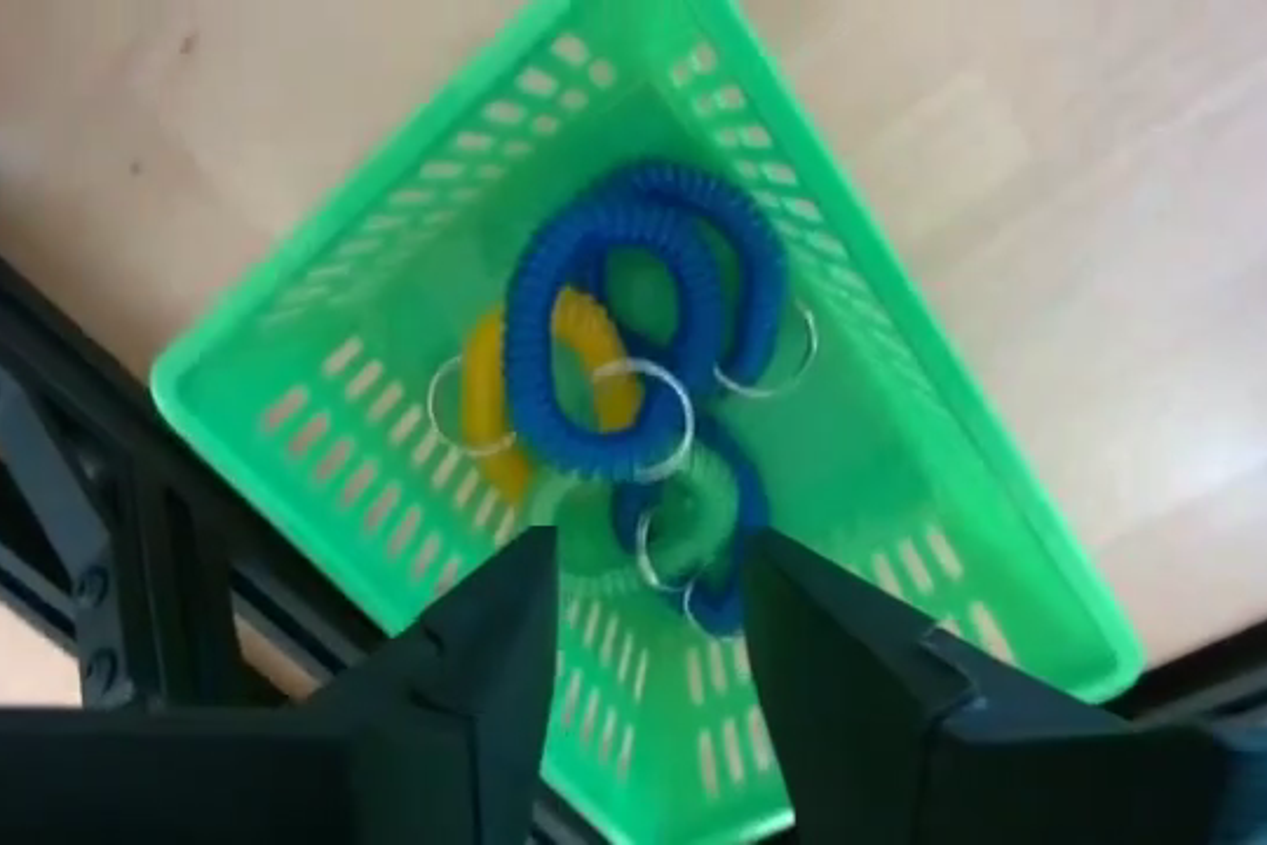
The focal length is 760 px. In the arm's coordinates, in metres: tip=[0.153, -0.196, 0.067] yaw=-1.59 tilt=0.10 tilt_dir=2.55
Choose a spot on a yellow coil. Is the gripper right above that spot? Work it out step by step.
Yellow coil: pixel (583, 325)
Going straight down, the gripper lands at: (641, 418)
Gap right in the image: about -0.012 m
Gap up in the image: about 0.017 m
Image right, in the arm's axes = (cos(yaw), sin(yaw)) = (cos(-1.59), sin(-1.59)) = (-0.019, -1.000)
Image up, in the arm's axes = (-sin(yaw), cos(yaw)) = (1.000, -0.019)
Move = gap right * image right + gap up * image up = -0.012 * (-0.019, -1.000) + 0.017 * (1.000, -0.019) = (0.017, 0.012) m
Target = tip + move = (0.153, -0.196) + (0.017, 0.012) = (0.170, -0.184) m
Distance to move = sqrt(0.017^2 + 0.012^2) = 0.021 m
Lined up (within 0.02 m)? 0.021 >= 0.02, so no
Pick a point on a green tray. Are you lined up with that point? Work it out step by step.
Green tray: pixel (613, 80)
Going straight down, the gripper lands at: (641, 418)
Gap right in the image: about -0.007 m
Gap up in the image: about 0.063 m
Image right, in the arm's axes = (cos(yaw), sin(yaw)) = (cos(-1.59), sin(-1.59)) = (-0.019, -1.000)
Image up, in the arm's axes = (-sin(yaw), cos(yaw)) = (1.000, -0.019)
Move = gap right * image right + gap up * image up = -0.007 * (-0.019, -1.000) + 0.063 * (1.000, -0.019) = (0.063, 0.006) m
Target = tip + move = (0.153, -0.196) + (0.063, 0.006) = (0.216, -0.190) m
Distance to move = sqrt(0.063^2 + 0.006^2) = 0.063 m
Lined up (within 0.02 m)? 0.063 >= 0.02, so no
